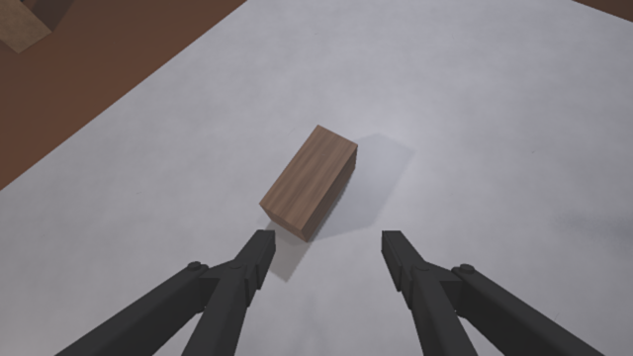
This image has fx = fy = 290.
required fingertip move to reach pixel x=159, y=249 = Left 20.9 centimeters, down 10.2 centimeters and forward 19.6 centimeters.
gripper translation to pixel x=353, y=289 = Right 3.0 centimeters, down 13.0 centimeters and forward 16.4 centimeters.
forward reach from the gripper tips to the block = 17.5 centimeters.
